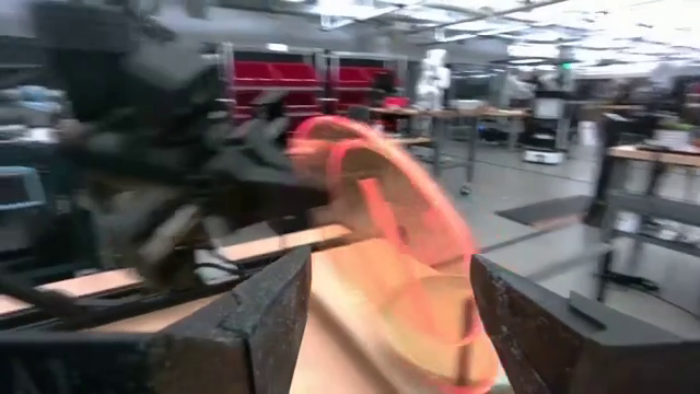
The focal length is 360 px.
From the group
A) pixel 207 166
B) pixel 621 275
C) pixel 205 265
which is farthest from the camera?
pixel 621 275

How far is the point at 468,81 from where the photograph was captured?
5339 millimetres

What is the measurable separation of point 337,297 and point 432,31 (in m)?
5.785

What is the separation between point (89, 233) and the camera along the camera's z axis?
2222 millimetres

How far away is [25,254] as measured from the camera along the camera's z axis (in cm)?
202.9

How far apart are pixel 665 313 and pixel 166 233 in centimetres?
256.1

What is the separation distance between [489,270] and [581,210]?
4092 mm

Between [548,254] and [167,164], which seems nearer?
[167,164]

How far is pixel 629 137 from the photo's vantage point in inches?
104.25

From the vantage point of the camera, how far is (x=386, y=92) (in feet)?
13.507

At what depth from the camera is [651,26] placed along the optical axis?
176.47 inches

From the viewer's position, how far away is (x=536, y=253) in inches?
102.78

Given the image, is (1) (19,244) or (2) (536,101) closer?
(1) (19,244)

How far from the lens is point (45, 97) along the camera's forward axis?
199.6cm

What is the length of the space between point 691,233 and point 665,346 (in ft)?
9.906

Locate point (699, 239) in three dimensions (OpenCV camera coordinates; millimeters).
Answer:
(2149, 248, 2158)

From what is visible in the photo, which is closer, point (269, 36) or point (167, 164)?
point (167, 164)

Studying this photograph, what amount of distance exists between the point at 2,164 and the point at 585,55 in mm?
6377

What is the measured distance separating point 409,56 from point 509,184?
251.9 cm

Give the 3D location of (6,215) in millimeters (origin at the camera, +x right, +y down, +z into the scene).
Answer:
(-1890, 89, 1918)

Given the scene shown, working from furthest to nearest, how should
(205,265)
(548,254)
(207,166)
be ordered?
(548,254), (205,265), (207,166)

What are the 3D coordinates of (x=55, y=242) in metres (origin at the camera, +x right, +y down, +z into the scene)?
(-1.843, 0.271, 2.178)

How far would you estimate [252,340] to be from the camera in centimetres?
6.2
